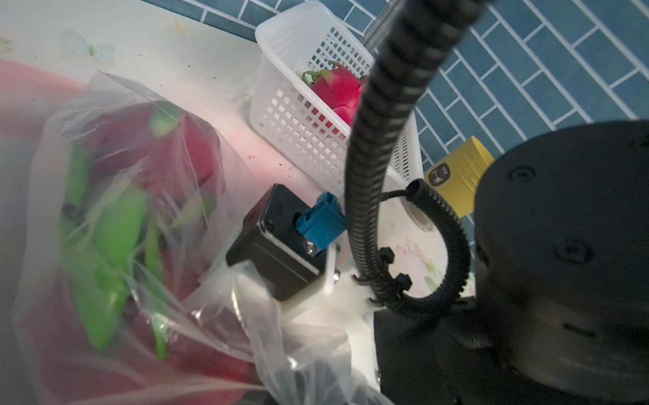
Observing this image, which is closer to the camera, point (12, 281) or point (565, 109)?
point (12, 281)

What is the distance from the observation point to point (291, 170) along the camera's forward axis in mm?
371

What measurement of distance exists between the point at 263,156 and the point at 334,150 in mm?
94

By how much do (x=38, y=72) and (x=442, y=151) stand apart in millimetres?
688

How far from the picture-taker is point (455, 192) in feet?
1.63

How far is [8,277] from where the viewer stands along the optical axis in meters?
0.14

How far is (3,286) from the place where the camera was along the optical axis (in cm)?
13.8

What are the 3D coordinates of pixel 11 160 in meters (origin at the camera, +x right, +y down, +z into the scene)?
(-0.221, -0.029, 0.173)

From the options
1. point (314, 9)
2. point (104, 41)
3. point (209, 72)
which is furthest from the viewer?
point (314, 9)

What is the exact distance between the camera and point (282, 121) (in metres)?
0.33

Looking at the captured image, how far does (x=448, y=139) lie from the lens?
0.65m

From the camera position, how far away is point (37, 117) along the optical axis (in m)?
0.20

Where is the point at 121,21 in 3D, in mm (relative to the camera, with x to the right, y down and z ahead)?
(-244, -203, 312)

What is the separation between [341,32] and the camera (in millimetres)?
533

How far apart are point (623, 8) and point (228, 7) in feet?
2.09

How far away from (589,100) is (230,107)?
0.61 meters

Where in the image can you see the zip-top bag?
(55, 277)

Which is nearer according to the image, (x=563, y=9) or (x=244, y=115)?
(x=244, y=115)
